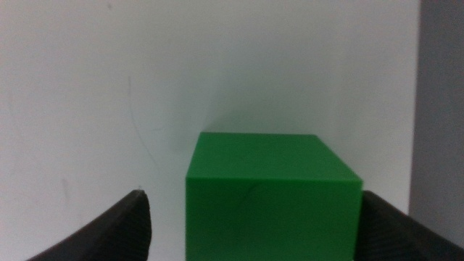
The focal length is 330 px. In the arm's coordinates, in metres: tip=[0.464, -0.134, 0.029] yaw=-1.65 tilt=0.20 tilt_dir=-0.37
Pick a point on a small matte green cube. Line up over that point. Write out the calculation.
Small matte green cube: at (272, 196)
Going straight down, the gripper lands at: (247, 220)
Gap right in the image ≈ 0.005 m
Gap up in the image ≈ 0.017 m
Image right, in the arm's axes = (cos(yaw), sin(yaw)) = (cos(-1.65), sin(-1.65)) = (-0.079, -0.997)
Image up, in the arm's axes = (-sin(yaw), cos(yaw)) = (0.997, -0.079)
Move = gap right × image right + gap up × image up = 0.005 × (-0.079, -0.997) + 0.017 × (0.997, -0.079) = (0.017, -0.006) m
New position = tip + move = (0.464, -0.134) + (0.017, -0.006) = (0.481, -0.140) m
Distance to move = √(0.017² + (-0.006)²) = 0.018 m
Lined up already (within 0.02 m)? 0.018 < 0.02, so yes
